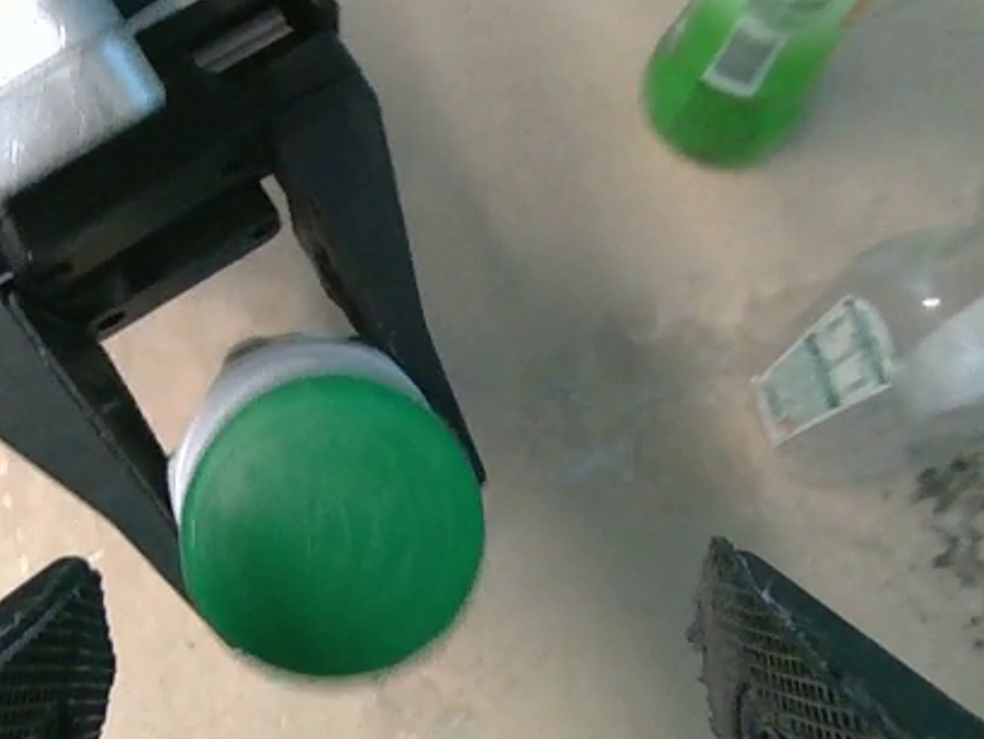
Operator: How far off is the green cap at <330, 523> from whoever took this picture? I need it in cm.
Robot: Roughly 11.8 cm
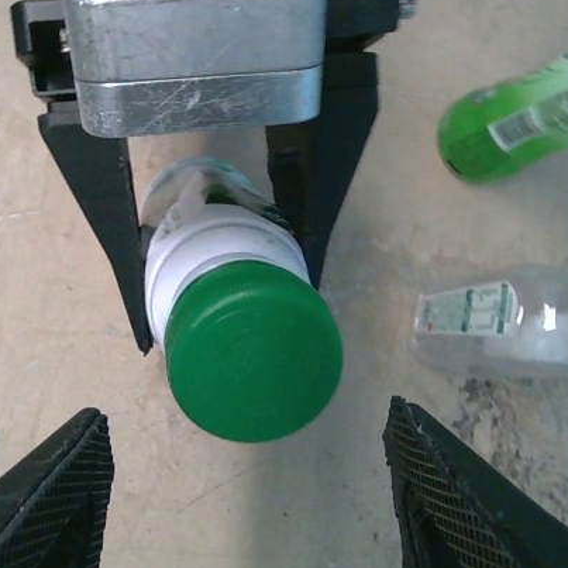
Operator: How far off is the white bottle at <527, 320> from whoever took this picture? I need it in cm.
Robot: Roughly 29.2 cm
